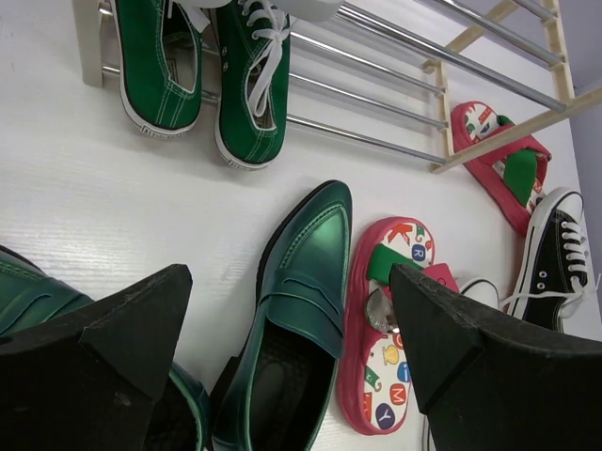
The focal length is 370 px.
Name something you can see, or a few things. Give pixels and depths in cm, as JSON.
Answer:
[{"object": "green loafers", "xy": [306, 236], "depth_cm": 37.1}]

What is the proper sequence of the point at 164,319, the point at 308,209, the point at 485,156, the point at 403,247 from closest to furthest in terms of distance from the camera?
the point at 164,319
the point at 308,209
the point at 403,247
the point at 485,156

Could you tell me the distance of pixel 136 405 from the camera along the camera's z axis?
0.103 meters

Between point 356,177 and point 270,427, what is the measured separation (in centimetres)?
30.7

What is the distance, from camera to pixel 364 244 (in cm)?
44.4

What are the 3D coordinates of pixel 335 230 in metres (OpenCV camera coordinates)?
(0.033, 0.000, 0.389)

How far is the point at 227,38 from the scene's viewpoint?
13.93 inches

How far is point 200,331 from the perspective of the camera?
0.358 meters

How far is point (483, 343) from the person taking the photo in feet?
0.248

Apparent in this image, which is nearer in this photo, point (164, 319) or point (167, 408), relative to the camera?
point (164, 319)

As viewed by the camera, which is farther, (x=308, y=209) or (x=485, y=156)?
(x=485, y=156)

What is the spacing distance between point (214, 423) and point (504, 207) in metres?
0.530

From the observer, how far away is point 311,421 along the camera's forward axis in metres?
0.327

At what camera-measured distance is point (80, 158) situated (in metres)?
0.341

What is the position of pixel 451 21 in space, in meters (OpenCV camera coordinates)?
(0.265, -0.375, 0.651)

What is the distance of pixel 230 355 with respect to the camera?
36.7 centimetres

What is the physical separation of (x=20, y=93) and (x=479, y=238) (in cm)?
59.6

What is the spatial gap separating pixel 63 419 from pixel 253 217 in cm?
33.9
